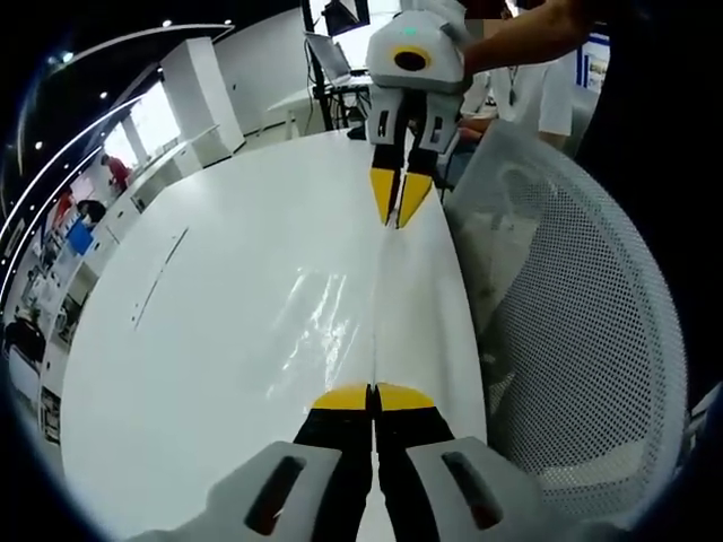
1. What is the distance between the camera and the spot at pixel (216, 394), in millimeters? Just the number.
214
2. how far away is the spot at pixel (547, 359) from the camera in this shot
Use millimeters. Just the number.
151
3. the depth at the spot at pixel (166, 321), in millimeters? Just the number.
293
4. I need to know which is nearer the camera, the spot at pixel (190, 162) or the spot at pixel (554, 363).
spot at pixel (554, 363)
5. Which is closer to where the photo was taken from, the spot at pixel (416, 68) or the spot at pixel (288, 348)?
spot at pixel (416, 68)
